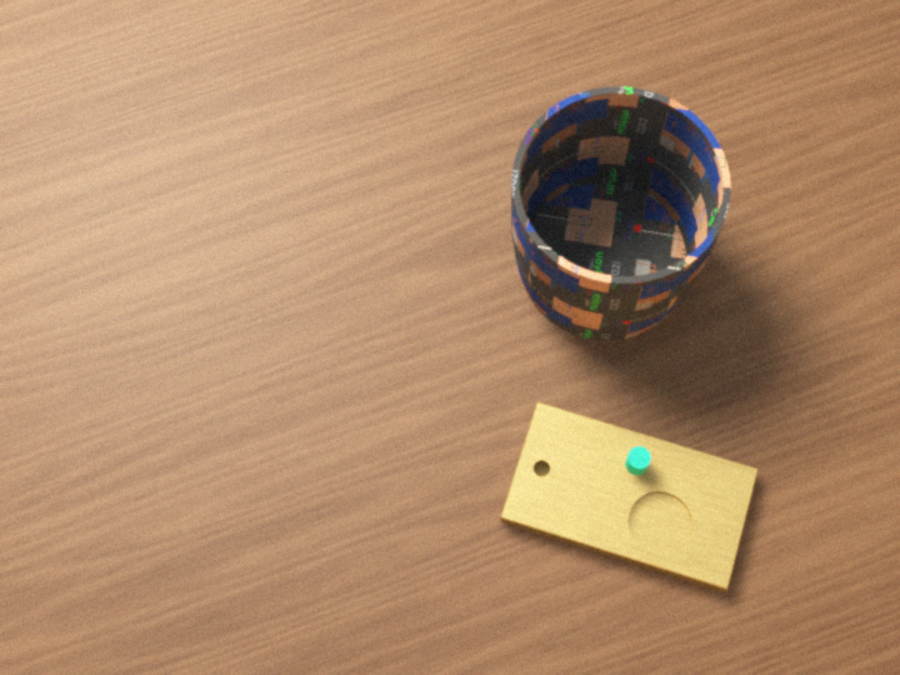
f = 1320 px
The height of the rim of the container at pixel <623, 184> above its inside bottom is 8.4 centimeters.
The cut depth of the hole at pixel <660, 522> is 0.3 centimeters.
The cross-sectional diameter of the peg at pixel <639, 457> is 1.1 centimeters.
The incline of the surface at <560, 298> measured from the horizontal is 88°.
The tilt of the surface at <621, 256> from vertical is 90°.
